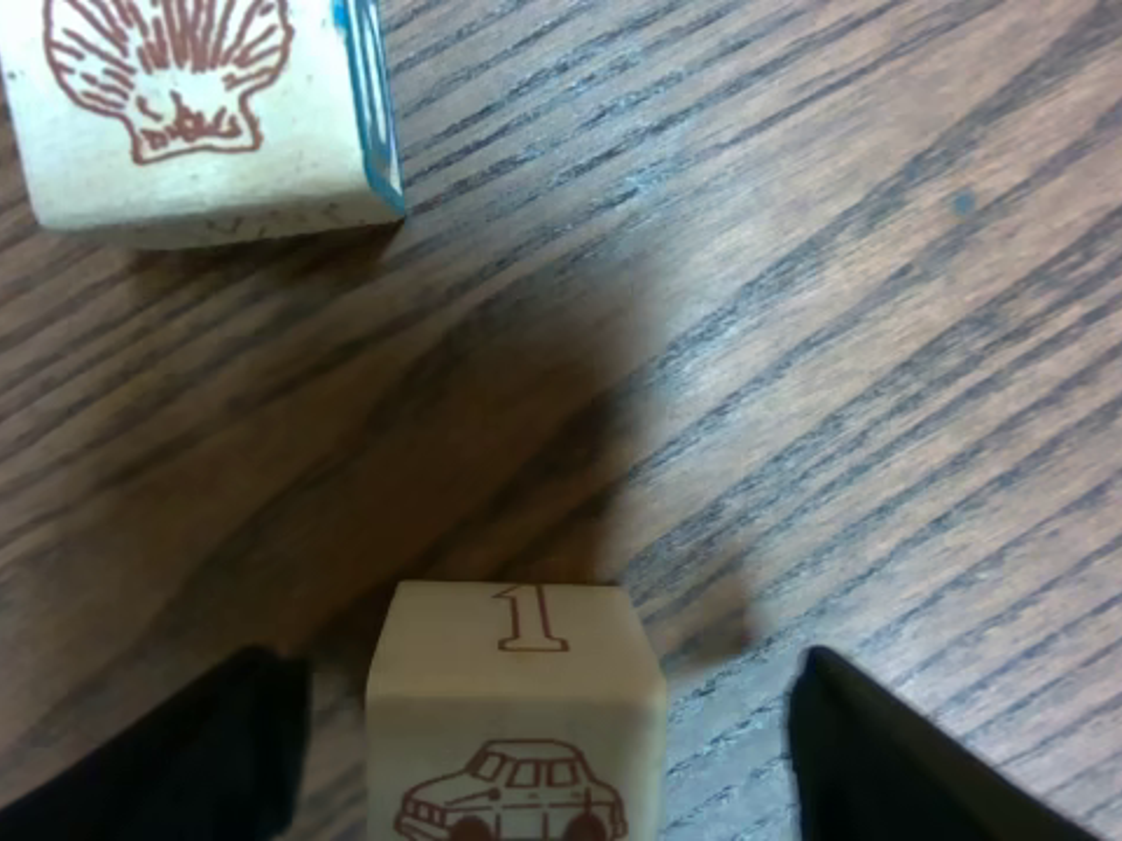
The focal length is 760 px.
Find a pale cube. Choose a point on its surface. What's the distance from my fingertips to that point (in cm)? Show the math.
Where the fingertips would meet: pixel (511, 690), depth ≈ 9.5 cm
Pale cube: pixel (520, 687), depth ≈ 7.7 cm
Forward = object depth - fingertip depth = 7.7 - 9.5 = -1.8 cm
Right of the fingertips ≈ 0.1 cm
Down from the fingertips ≈ -0.7 cm
Distance = sqrt(forward^2 + right^2 + down^2) = sqrt((-1.8)^2 + 0.1^2 + (-0.7)^2) = 1.9 cm
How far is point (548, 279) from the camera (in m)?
0.098
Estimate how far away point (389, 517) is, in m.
0.103
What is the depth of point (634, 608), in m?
0.106
